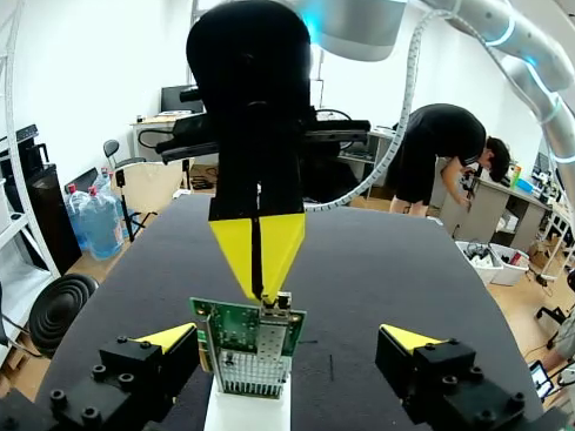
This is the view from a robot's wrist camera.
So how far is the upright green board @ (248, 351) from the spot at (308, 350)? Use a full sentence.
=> The upright green board @ (248, 351) and the spot at (308, 350) are 13.5 cm apart.
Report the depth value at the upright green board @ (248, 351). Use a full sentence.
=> The image puts the upright green board @ (248, 351) at a depth of 14.7 cm.
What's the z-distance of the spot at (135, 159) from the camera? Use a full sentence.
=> The spot at (135, 159) sits 214.1 cm from the camera.
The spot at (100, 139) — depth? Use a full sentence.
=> Relative to the camera, the spot at (100, 139) sits at a depth of 181.2 cm.
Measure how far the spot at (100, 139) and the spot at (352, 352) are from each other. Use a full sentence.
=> The actual distance between the spot at (100, 139) and the spot at (352, 352) is close to 261.6 cm.
